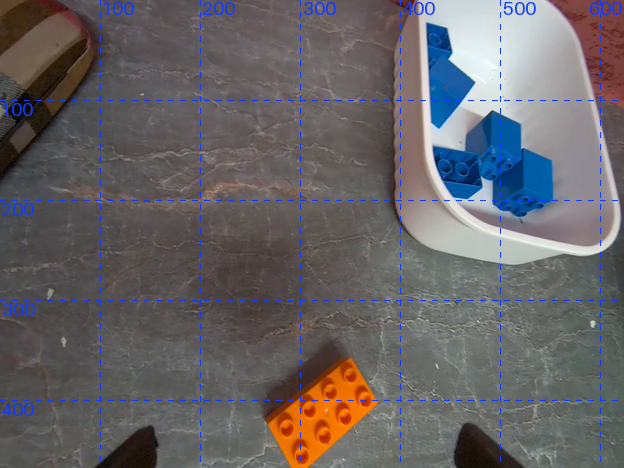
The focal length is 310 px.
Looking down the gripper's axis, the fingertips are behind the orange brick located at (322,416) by 7 cm.
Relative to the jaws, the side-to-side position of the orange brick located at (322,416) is 1 cm to the right.
